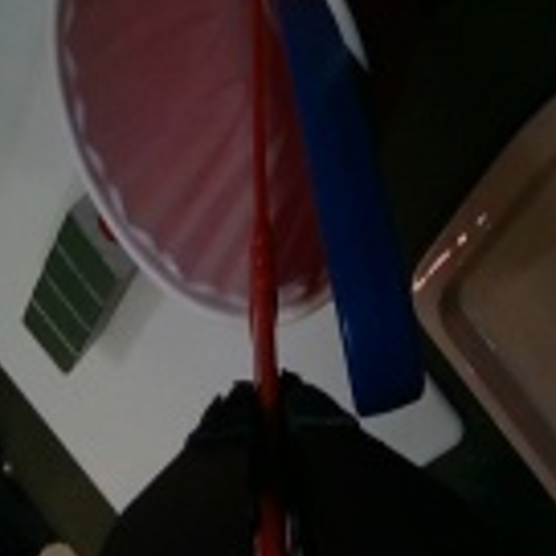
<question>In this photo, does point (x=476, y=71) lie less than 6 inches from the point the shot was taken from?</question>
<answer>nope</answer>
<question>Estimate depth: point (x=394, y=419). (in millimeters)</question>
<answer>333 millimeters</answer>
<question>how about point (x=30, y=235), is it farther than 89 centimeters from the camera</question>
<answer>nope</answer>
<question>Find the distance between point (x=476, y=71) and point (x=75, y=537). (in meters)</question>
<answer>0.445 meters</answer>
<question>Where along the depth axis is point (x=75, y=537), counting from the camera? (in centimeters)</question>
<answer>53.9 centimeters</answer>
